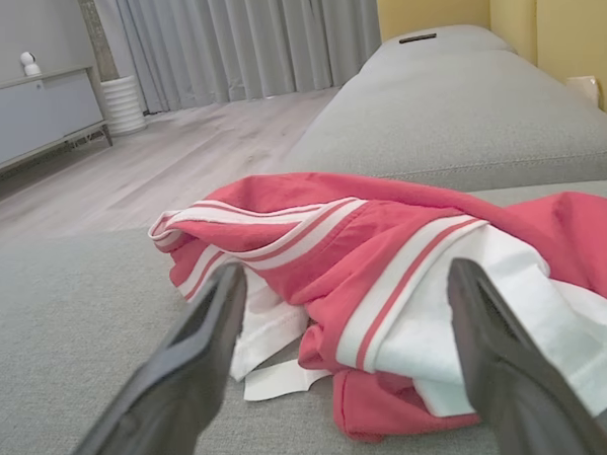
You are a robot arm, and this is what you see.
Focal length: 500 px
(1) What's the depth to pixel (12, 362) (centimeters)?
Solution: Somewhere near 35.4 centimeters.
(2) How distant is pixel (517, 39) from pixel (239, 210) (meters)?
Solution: Approximately 1.733 meters.
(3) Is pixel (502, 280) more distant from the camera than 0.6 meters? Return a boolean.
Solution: False
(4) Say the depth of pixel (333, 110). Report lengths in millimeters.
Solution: Around 1088 millimeters.
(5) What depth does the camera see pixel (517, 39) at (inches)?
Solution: It's 67.8 inches away.
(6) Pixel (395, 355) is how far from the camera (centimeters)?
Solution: Roughly 21.1 centimeters from the viewpoint.
